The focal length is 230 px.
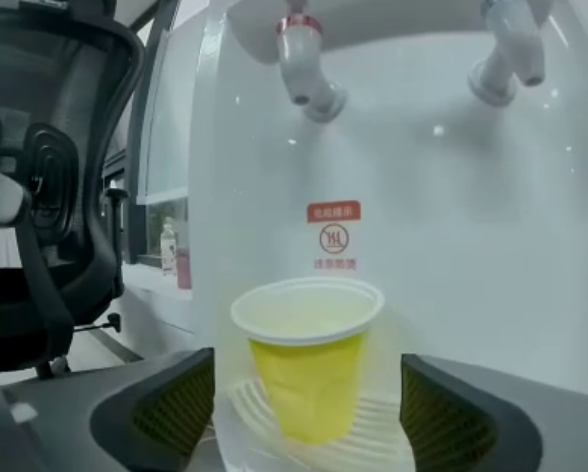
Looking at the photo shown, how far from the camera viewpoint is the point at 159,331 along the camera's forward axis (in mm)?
688

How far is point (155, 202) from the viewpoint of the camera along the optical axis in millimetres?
1214

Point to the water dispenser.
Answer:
(458, 214)

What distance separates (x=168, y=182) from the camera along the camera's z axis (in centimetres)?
113.1

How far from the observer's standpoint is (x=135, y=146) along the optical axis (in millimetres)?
1207

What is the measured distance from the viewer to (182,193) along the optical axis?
3.545 feet

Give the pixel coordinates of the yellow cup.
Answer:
(306, 357)

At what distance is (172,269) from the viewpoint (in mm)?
962

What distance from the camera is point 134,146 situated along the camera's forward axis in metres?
1.20

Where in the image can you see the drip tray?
(373,457)

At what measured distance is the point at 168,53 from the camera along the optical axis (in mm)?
1083
